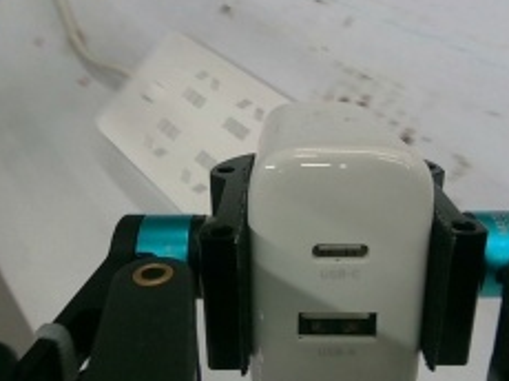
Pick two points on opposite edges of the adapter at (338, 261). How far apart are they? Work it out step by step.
Actual size ≈ 3.0 cm
Opposite edges: (253, 261), (426, 261)
Apparent size = 426 − 253 = 173 px
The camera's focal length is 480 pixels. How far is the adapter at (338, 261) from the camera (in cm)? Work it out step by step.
Distance = focal length × actual size ÷ apparent size = 480 × 3.0 ÷ 173 = 8.3 cm
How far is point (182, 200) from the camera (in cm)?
27.2
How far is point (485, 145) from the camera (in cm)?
24.1
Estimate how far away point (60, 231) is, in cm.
34.2
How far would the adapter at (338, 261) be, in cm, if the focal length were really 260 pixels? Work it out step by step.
Distance = focal length × actual size ÷ apparent size = 260 × 3.0 ÷ 173 = 4.5 cm
